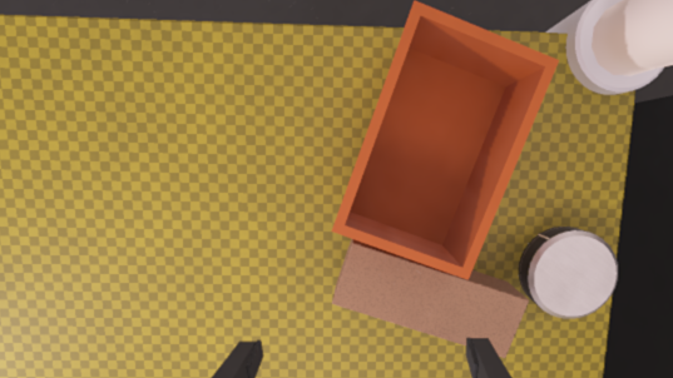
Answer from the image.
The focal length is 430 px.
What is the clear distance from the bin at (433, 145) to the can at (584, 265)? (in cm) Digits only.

7.0

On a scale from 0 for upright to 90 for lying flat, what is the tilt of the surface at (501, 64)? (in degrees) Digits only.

0

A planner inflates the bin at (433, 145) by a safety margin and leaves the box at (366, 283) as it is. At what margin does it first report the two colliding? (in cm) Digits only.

0.7

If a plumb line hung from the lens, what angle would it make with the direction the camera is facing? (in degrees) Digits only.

5

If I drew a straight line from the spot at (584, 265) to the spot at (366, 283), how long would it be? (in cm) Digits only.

20.3

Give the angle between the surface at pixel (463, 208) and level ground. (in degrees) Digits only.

89

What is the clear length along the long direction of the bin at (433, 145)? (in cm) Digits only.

15.8

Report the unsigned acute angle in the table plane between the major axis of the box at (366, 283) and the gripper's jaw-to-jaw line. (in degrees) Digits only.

20

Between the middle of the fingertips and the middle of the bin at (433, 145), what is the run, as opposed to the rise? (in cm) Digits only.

10.3

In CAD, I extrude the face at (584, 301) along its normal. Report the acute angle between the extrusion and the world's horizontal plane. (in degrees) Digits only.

90

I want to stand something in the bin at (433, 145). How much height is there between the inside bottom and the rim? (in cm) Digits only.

8.7

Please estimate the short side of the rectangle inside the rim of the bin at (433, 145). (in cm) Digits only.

9.6

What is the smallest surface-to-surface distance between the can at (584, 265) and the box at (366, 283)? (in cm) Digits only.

1.1

